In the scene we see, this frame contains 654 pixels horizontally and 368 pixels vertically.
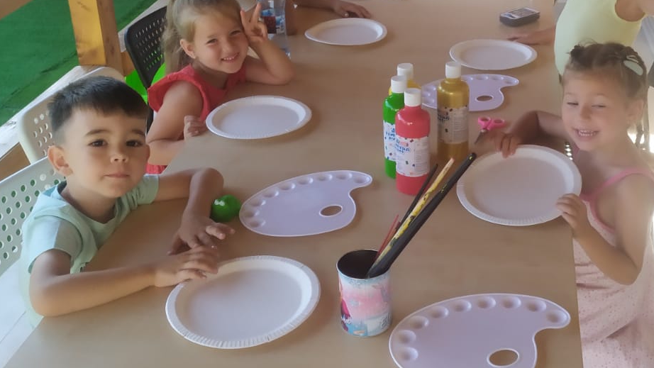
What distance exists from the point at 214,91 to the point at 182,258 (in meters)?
0.76

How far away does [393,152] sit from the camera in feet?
4.64

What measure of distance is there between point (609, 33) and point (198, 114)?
3.68 feet

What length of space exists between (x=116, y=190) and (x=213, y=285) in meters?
0.30

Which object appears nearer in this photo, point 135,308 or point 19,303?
point 135,308

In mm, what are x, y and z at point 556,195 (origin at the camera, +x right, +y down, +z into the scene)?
(418, 22, 1371)

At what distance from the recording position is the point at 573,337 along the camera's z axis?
1.04 m

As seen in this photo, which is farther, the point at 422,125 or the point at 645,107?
the point at 645,107

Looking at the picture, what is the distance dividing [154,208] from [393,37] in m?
0.99

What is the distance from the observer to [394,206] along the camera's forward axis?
4.48 feet

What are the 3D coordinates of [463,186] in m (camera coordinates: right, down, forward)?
(0.26, 0.00, 1.42)

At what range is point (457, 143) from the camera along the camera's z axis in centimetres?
144

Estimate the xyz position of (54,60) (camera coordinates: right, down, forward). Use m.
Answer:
(-1.58, -0.73, 4.65)

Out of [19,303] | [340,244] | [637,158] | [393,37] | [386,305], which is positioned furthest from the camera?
[19,303]

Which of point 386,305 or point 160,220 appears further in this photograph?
point 160,220

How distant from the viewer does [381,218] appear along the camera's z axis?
4.37 feet

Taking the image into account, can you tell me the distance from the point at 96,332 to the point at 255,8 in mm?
1019

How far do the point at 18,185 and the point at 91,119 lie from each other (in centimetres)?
32

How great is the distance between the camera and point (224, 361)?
105 centimetres

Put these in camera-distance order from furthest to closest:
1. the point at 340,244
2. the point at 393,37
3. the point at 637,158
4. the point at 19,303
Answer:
the point at 19,303 > the point at 393,37 > the point at 637,158 > the point at 340,244

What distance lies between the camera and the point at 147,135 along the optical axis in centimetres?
190

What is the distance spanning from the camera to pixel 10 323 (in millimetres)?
2454

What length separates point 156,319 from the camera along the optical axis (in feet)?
3.73
